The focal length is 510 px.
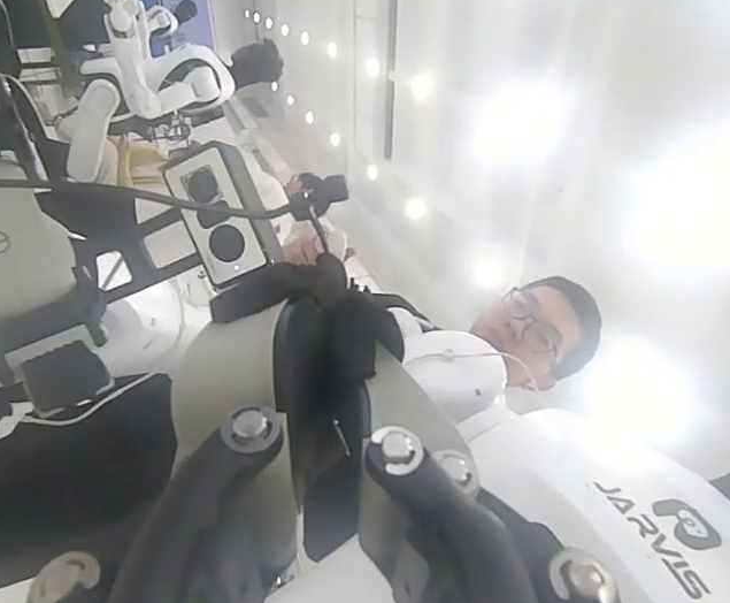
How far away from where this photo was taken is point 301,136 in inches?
274.84

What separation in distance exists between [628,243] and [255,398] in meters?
4.43

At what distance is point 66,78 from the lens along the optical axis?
8.270 ft

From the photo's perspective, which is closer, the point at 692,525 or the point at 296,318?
the point at 296,318

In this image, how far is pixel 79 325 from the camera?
0.654 feet

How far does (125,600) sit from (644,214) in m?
4.41

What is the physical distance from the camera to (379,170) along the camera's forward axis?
245.36 inches

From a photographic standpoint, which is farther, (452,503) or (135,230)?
(135,230)

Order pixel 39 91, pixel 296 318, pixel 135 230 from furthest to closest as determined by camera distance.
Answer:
pixel 39 91
pixel 135 230
pixel 296 318

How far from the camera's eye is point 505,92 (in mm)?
4670

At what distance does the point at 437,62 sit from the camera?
5250mm

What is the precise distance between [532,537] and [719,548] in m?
0.28

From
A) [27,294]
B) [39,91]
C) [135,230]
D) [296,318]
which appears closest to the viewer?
[296,318]

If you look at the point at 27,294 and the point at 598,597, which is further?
the point at 27,294

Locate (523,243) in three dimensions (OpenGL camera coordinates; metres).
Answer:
(1.421, 0.518, -4.800)

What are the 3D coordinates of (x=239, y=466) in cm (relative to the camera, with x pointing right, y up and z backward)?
(-2.1, -2.8, -8.3)

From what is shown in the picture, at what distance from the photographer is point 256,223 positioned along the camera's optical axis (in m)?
0.25

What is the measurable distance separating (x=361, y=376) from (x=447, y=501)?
36mm

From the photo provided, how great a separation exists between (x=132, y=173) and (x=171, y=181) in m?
3.13

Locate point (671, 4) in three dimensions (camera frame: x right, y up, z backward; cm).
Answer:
(197.3, 192.3, -353.5)

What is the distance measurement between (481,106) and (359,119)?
1.90m

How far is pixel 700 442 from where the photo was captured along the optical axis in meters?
3.81

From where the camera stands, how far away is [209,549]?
0.242ft
